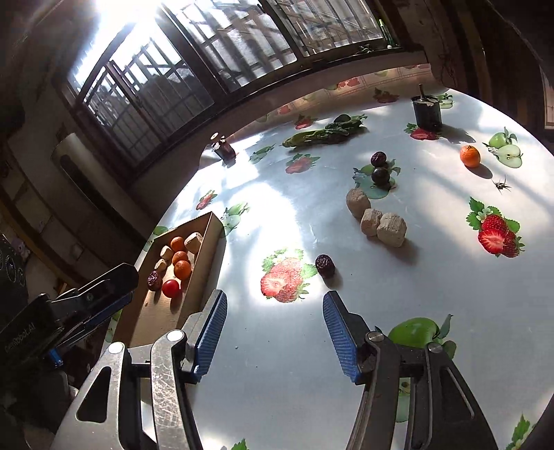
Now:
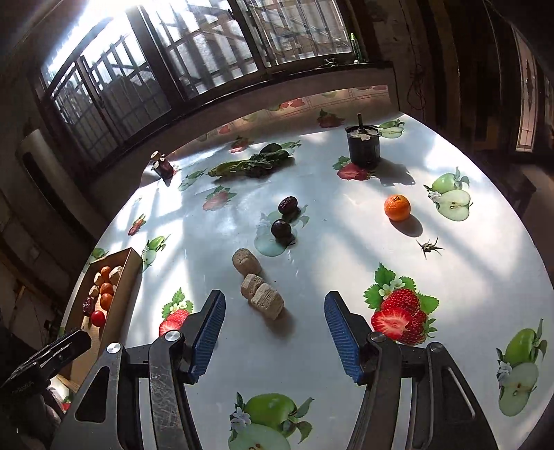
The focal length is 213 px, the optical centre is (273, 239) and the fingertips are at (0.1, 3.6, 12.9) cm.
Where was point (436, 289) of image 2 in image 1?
[515, 215]
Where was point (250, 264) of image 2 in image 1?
[366, 201]
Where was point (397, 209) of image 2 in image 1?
[471, 156]
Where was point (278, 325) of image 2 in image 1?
[404, 252]
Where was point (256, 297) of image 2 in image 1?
[384, 223]
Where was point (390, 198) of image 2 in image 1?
[464, 147]
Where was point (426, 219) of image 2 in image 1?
[492, 167]
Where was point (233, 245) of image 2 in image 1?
[334, 195]
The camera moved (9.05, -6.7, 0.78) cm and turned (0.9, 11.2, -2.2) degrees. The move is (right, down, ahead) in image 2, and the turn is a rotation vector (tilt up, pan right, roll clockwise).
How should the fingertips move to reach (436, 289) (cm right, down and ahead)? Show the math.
Match in image 1: (515, 215)
Lens distortion: too large to triangulate
Depth by eye ≈ 16.7 cm
Right of the camera ≈ 16.7 cm
Down from the camera ≈ 5.2 cm
From the fingertips = (right, down, depth) − fingertips = (16.7, 5.2, 16.7) − (0.1, 3.6, 12.9) = (16.6, 1.6, 3.8) cm
If I closed now, would that point be between the fingertips? no
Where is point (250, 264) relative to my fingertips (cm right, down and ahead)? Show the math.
Match in image 1: (366, 201)
Lens distortion: too large to triangulate
Depth by eye ≈ 24.4 cm
Right of the camera ≈ -2.7 cm
Down from the camera ≈ 3.0 cm
From the fingertips = (right, down, depth) − fingertips = (-2.7, 3.0, 24.4) − (0.1, 3.6, 12.9) = (-2.8, -0.6, 11.5) cm
If I closed now, would that point be between the fingertips? no
